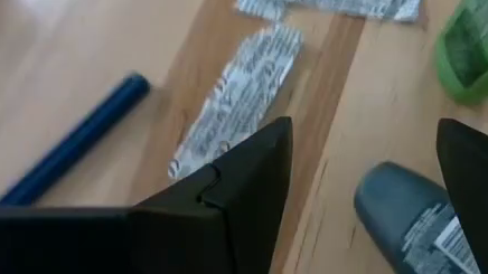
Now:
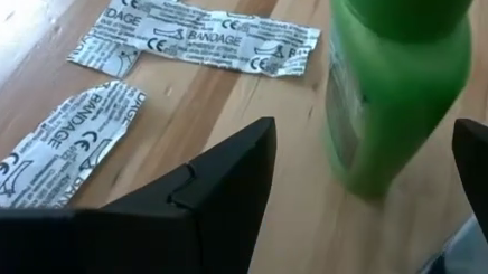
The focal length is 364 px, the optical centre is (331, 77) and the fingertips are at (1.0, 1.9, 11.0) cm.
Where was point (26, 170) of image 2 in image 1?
[235, 88]
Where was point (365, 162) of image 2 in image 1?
[487, 81]
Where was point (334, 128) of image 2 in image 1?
[457, 57]
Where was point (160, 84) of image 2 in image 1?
[308, 26]
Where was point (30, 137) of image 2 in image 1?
[230, 65]
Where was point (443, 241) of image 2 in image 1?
out of view
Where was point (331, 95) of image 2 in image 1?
[456, 34]
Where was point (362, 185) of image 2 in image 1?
[472, 97]
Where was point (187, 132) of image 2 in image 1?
[334, 62]
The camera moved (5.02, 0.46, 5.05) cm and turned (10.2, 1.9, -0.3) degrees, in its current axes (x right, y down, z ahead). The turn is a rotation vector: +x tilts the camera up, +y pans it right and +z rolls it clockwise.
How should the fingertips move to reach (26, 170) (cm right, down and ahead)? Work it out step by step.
Same point in image 1: (235, 88)
Lens distortion: small
Without the rotation = (235, 88) rotated by (-10.2, -1.9, 0.3) degrees = (219, 154)
Disparity in x = 219 - 26 = 193 px
Pixels from centre = 219 - 331 = -112 px
Depth = (focal length * move right - pixels from centre * move ahead) / disparity = (364 * 5.02 - (-112) * 5.05) / 193 = (1827.28 - (-565.6)) / 193 = 2392.88 / 193 = 12.4 cm
Right of the camera ~ -10.6 cm
Down from the camera ~ 3.2 cm
Offset = (right, down, depth) - fingertips = (-10.6, 3.2, 12.4) - (1.0, 1.9, 11.0) = (-11.6, 1.3, 1.4) cm
Would closing now pinch that exact spot? no
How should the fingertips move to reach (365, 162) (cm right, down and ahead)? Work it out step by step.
Same point in image 1: (487, 81)
Lens distortion: small
Without the rotation = (487, 81) rotated by (-10.2, -1.9, 0.3) degrees = (475, 147)
Disparity in x = 475 - 365 = 110 px
Pixels from centre = 475 - 331 = 144 px
Depth = (focal length * move right - pixels from centre * move ahead) / disparity = (364 * 5.02 - 144 * 5.05) / 110 = (1827.28 - 727.2) / 110 = 1100.08 / 110 = 10.0 cm
Right of the camera = (x - centre x) * depth / focal length = (365 - 331) * 10.0 / 364 = 0.9 cm
Down from the camera = (y - centre y) * depth / focal length = (162 - 77) * 10.0 / 364 = 2.3 cm
Offset = (right, down, depth) - fingertips = (0.9, 2.3, 10.0) - (1.0, 1.9, 11.0) = (-0.1, 0.4, -1.0) cm
Would closing now pinch that exact spot? yes
